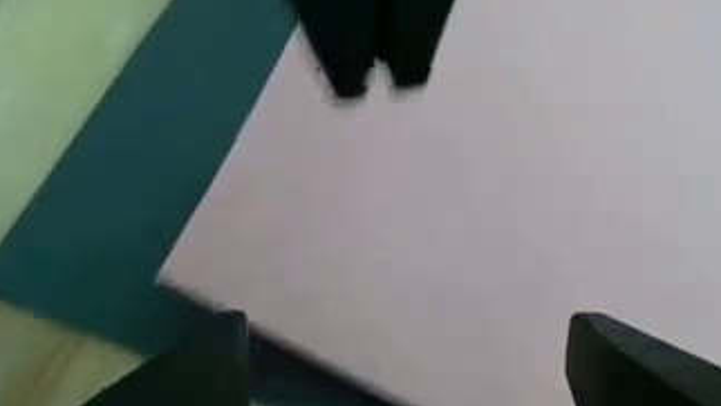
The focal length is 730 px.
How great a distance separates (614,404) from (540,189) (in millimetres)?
76

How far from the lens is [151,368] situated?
8.0 cm

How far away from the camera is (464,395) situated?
133 mm

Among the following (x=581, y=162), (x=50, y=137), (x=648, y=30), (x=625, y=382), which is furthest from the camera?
(x=648, y=30)

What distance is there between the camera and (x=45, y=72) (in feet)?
0.47

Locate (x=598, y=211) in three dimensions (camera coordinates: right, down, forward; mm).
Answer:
(53, 2, 163)

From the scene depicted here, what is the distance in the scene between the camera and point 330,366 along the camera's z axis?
128 millimetres

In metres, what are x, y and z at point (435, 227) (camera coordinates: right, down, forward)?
(0.015, 0.005, 0.149)

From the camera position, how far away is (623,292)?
0.15 m

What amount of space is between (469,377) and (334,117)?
6.2 centimetres

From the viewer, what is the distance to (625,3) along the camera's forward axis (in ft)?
0.67

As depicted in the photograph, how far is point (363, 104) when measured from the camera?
0.16 meters

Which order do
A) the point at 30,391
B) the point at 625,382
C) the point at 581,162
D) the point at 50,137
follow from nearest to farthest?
1. the point at 625,382
2. the point at 30,391
3. the point at 50,137
4. the point at 581,162

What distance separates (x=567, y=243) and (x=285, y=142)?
6.4 cm

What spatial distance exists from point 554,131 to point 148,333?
10.3 centimetres

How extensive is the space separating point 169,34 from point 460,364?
3.62 inches

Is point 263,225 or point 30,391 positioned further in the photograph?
point 263,225

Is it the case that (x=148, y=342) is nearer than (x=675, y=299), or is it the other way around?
(x=148, y=342)

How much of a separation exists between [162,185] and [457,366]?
0.07 meters

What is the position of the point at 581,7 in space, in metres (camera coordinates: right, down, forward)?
(0.060, -0.052, 0.198)

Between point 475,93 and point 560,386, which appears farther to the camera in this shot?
point 475,93

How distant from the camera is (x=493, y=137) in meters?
0.17

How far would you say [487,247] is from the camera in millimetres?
150
